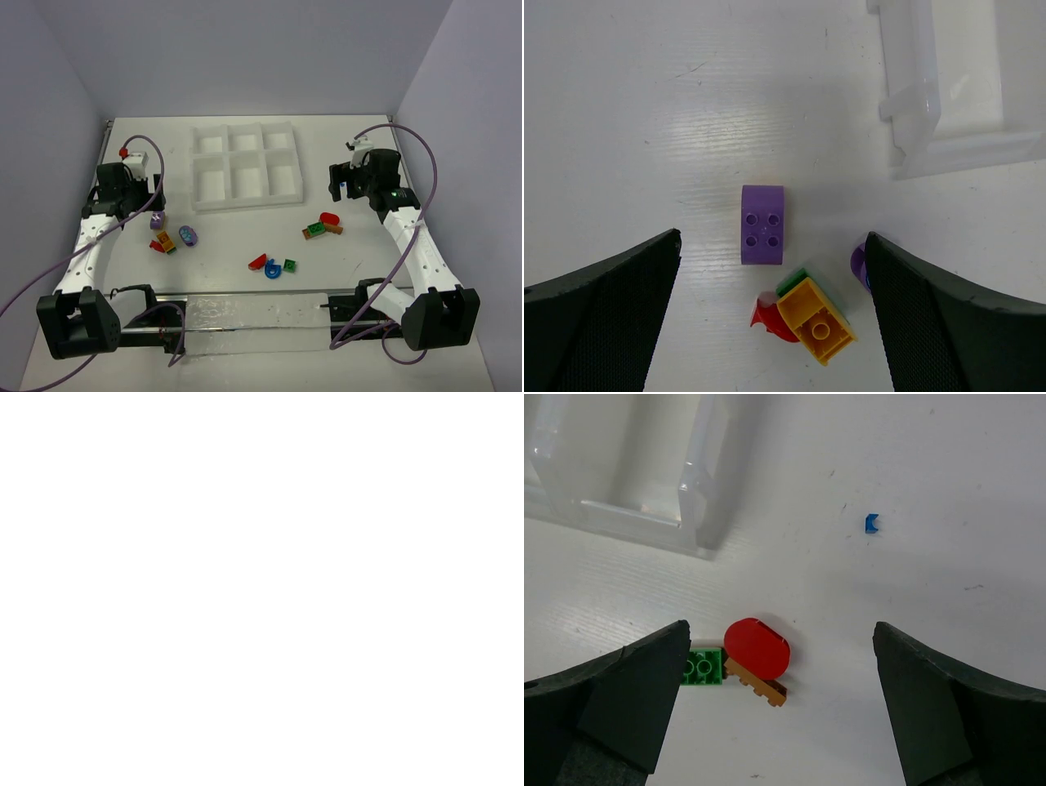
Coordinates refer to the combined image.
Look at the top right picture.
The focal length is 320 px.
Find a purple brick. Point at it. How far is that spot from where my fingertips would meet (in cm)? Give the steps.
Where the fingertips would meet: at (771, 236), depth ≈ 14.9 cm
Purple brick: at (762, 225), depth ≈ 23.3 cm
Ahead = object depth - fingertip depth = 23.3 - 14.9 = 8.4 cm
Right of the fingertips ≈ -1.0 cm
Down from the fingertips ≈ 0.2 cm
Distance = sqrt(ahead^2 + right^2 + down^2) = sqrt(8.4^2 + (-1.0)^2 + 0.2^2) = 8.5 cm
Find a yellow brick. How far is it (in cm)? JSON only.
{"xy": [816, 321], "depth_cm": 23.3}
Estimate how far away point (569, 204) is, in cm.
26.4
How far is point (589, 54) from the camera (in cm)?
25.4
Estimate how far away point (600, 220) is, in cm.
26.6
